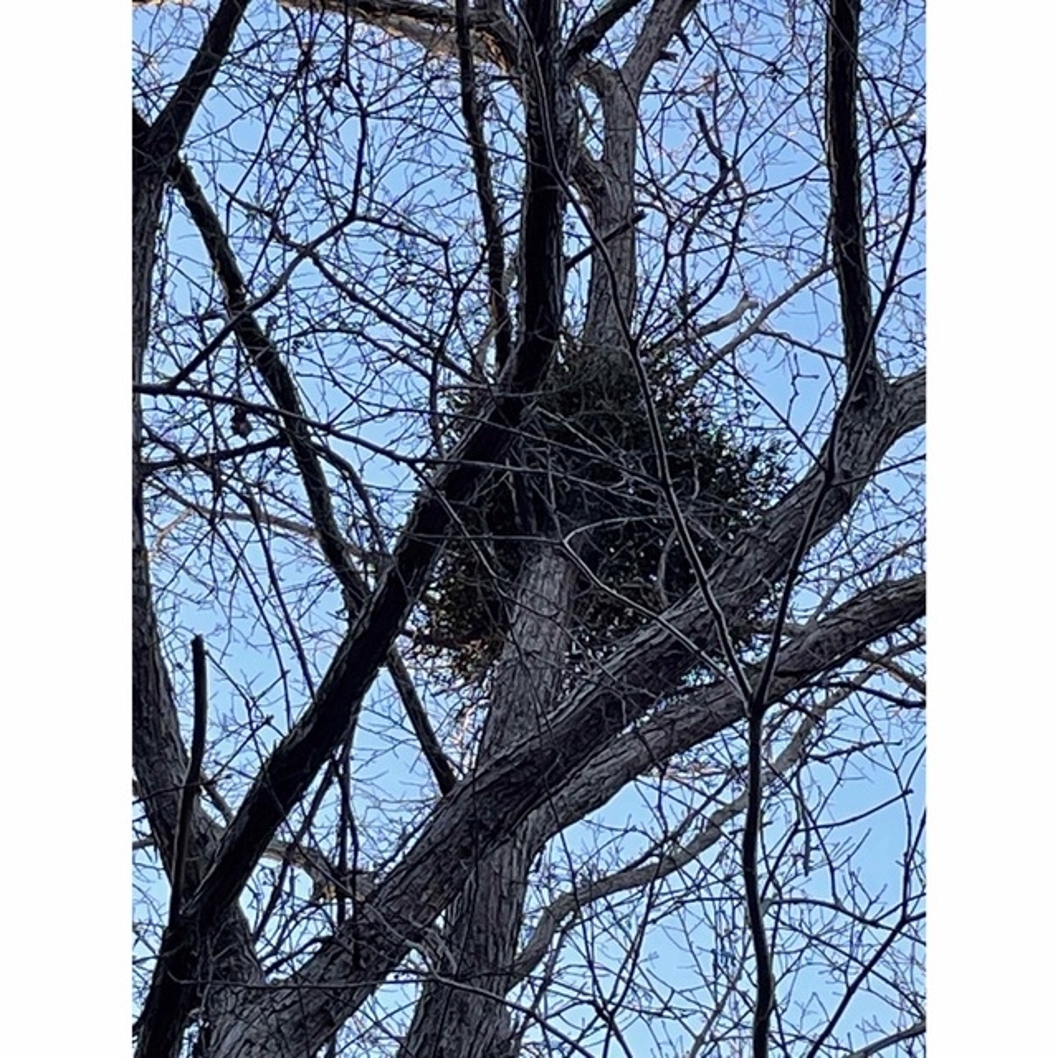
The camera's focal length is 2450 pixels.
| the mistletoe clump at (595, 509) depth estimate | 16.4 feet |
